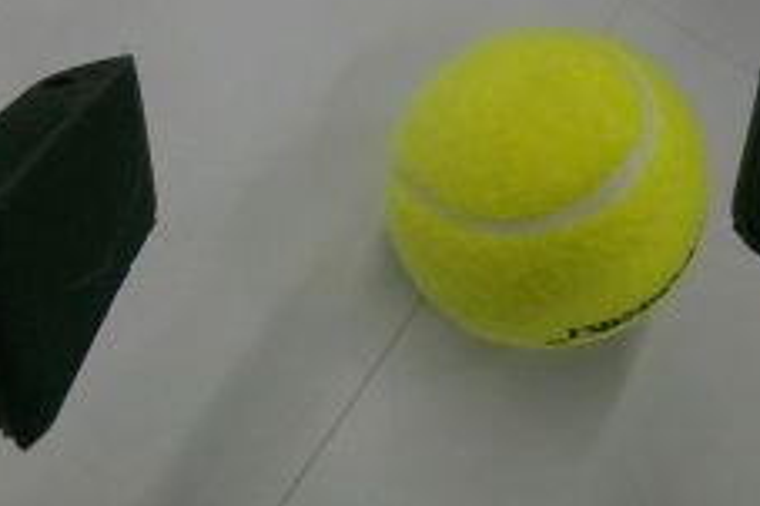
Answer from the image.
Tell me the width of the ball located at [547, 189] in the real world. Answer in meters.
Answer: 0.060 m
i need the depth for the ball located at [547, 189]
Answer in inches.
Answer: 4.9 in
